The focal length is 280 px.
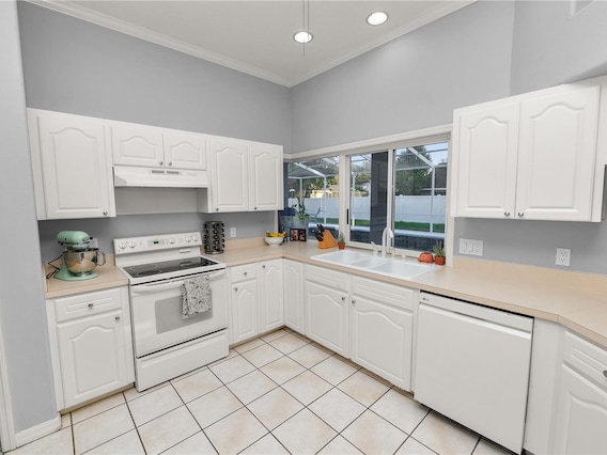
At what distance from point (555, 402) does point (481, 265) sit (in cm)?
97

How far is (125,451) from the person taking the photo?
5.51 ft

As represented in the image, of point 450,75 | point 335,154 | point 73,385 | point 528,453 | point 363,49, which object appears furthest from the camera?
point 335,154

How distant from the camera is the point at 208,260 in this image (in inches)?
108

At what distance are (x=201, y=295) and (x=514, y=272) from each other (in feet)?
7.95

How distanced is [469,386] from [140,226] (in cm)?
292

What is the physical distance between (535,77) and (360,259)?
189 centimetres

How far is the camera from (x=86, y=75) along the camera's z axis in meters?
2.38

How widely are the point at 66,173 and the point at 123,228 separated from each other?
26.5 inches

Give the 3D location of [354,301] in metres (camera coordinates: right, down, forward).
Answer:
(0.43, 0.63, 2.37)

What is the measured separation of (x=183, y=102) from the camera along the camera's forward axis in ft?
9.53

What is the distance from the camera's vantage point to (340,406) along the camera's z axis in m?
2.02

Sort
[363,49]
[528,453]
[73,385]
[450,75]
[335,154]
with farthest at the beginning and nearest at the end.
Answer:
1. [335,154]
2. [363,49]
3. [450,75]
4. [73,385]
5. [528,453]

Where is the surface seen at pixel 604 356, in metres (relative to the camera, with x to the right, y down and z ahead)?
(1.28, 0.55, 1.18)

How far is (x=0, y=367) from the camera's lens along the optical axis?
65.1 inches

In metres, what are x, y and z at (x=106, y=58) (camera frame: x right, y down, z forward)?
(-1.71, -1.47, 2.46)

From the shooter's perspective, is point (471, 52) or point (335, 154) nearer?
point (471, 52)

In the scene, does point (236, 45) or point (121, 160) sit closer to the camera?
point (121, 160)

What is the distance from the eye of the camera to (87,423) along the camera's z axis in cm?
189

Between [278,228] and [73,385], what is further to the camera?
[278,228]

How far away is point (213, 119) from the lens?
10.3ft

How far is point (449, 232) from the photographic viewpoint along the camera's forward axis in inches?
92.6

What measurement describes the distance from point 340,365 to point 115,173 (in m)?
2.49
